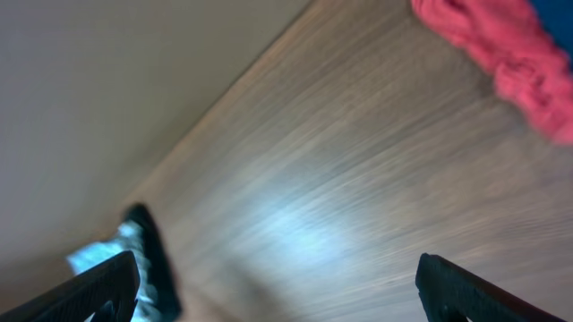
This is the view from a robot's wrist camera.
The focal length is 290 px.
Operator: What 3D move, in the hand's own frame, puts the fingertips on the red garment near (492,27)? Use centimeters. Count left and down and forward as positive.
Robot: (-20.2, -7.3, 23.8)
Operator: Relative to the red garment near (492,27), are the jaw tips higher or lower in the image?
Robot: lower
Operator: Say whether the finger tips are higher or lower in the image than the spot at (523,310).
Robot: higher
